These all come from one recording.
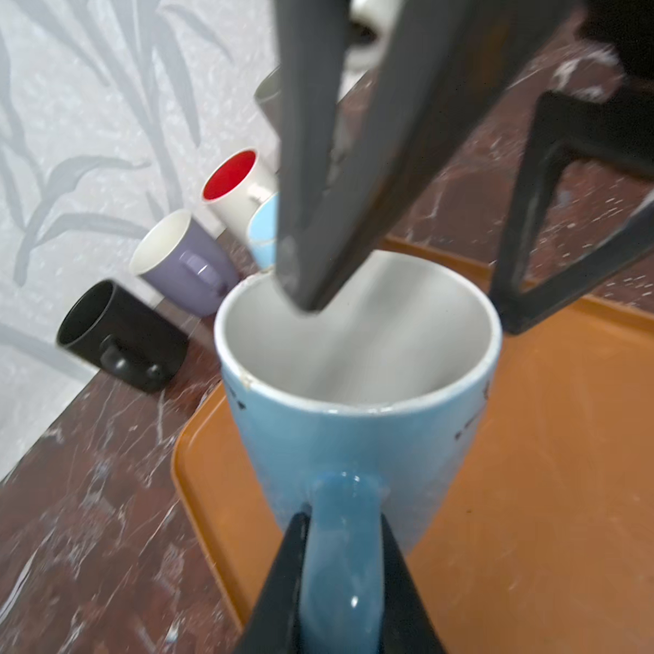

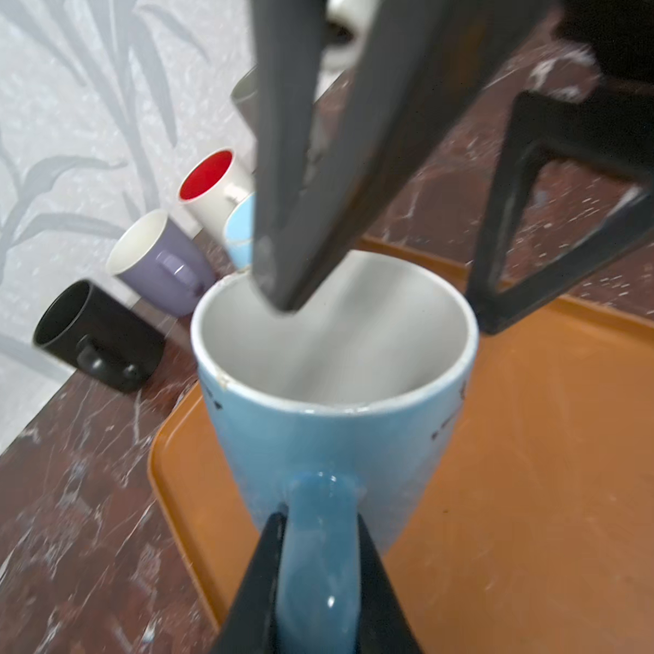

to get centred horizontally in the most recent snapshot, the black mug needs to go right.
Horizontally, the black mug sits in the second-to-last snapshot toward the left.
